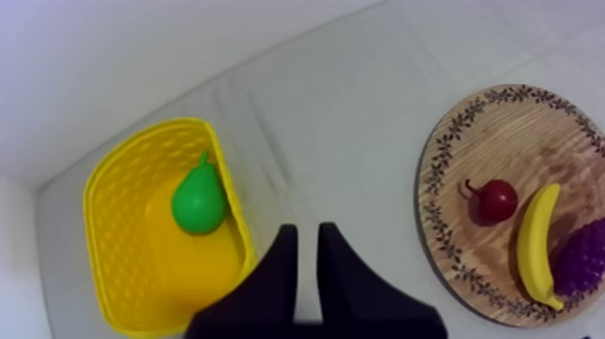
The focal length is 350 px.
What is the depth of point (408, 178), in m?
0.424
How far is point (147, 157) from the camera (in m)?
0.404
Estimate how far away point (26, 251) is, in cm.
48.6
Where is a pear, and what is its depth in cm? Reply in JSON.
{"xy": [198, 202], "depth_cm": 38.4}
